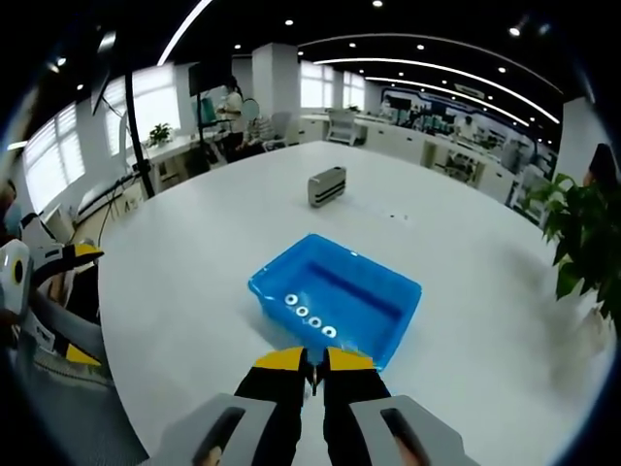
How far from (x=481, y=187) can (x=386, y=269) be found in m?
2.461

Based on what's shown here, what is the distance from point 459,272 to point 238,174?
0.687m

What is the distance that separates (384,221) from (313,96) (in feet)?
19.829

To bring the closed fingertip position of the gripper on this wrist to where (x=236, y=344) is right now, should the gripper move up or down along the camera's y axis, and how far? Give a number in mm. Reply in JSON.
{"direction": "down", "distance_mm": 50}

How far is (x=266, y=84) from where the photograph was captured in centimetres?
297.1

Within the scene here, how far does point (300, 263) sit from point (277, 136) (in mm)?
2382

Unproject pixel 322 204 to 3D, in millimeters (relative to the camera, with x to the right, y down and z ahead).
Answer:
(22, -98, 452)

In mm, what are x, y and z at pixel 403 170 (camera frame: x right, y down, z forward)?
(356, -307, 713)

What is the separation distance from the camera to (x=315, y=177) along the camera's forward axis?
41.8cm

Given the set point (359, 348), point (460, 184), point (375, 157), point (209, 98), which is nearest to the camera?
point (359, 348)

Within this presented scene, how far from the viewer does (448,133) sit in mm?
3664

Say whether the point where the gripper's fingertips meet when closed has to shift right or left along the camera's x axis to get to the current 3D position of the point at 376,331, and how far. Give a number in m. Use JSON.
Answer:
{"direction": "right", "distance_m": 0.073}

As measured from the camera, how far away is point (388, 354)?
154 mm

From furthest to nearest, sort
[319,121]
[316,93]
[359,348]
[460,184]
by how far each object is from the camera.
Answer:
[316,93], [319,121], [460,184], [359,348]

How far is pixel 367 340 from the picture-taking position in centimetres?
21.5

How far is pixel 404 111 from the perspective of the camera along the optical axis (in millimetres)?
4069

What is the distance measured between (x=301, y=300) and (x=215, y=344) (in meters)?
0.122

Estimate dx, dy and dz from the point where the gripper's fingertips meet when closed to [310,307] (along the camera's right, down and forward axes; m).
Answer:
(-0.007, 0.012, 0.125)

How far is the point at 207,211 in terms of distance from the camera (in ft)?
1.456

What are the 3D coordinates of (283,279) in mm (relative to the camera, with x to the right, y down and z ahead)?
(-38, 41, 266)

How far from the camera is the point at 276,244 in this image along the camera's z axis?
349 millimetres

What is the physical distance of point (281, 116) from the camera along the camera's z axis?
2092mm

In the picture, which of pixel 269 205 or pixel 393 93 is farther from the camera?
pixel 393 93

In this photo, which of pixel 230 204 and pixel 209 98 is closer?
pixel 230 204

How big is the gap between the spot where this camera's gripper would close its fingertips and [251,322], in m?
0.136

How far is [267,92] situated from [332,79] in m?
3.007
